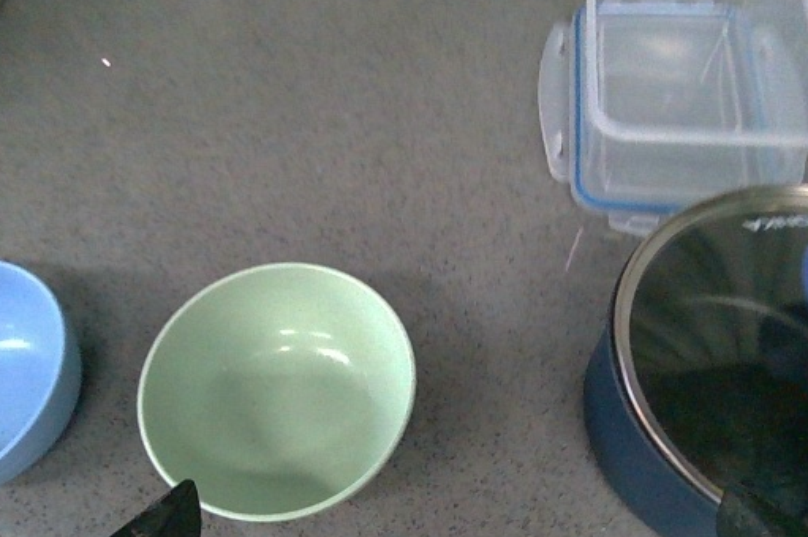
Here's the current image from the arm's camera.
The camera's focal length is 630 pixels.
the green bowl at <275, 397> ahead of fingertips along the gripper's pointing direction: 22.1 cm
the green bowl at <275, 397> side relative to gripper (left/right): left
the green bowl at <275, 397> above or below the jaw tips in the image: above
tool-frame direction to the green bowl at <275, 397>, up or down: down
